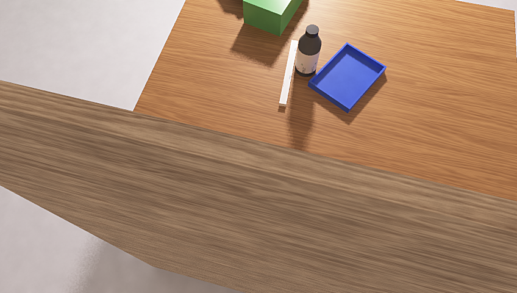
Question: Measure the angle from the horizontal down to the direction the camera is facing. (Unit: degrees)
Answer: Around 64°.

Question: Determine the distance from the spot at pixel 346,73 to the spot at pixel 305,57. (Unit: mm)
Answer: Around 137 mm.

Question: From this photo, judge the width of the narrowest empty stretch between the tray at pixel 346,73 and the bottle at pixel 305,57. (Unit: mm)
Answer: Around 11 mm.

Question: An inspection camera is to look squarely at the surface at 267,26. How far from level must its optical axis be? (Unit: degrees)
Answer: Around 0°.

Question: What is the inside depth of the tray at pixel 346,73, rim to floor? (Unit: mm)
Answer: Around 15 mm.

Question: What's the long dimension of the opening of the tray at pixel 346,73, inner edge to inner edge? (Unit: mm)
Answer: Around 159 mm.

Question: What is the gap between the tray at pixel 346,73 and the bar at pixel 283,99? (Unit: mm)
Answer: Around 45 mm.

